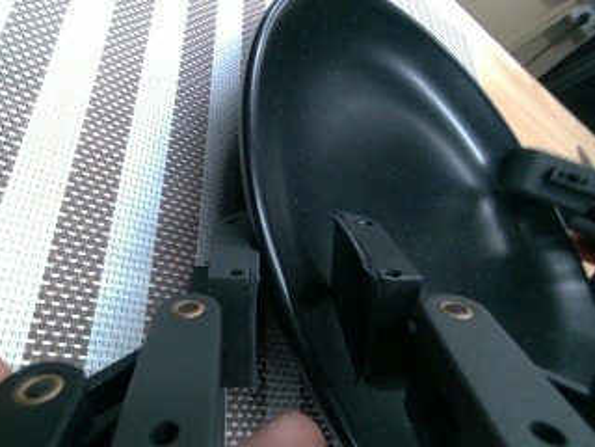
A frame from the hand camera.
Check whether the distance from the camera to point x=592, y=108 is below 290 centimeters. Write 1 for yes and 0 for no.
1
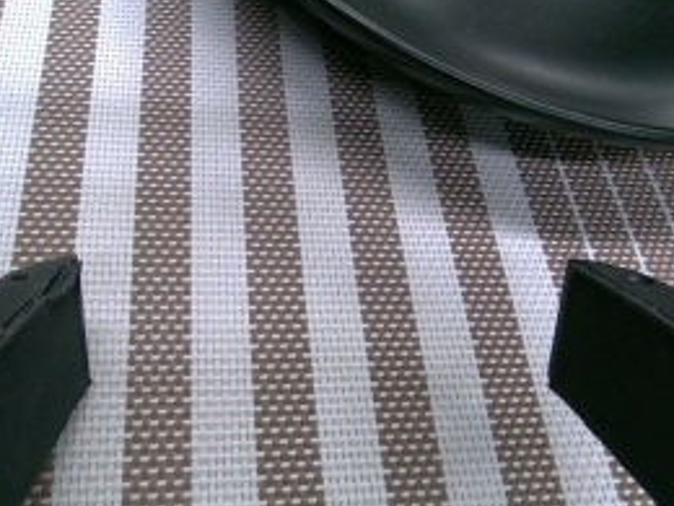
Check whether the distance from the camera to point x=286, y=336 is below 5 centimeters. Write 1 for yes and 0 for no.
0
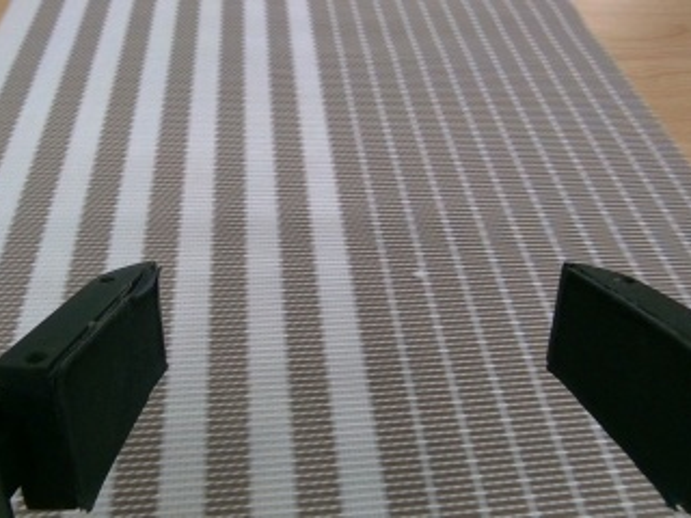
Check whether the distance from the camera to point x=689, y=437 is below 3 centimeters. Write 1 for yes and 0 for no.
0
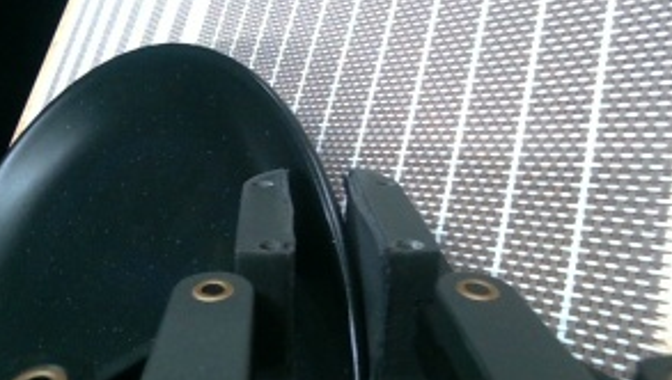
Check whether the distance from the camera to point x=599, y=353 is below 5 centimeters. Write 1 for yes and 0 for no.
0
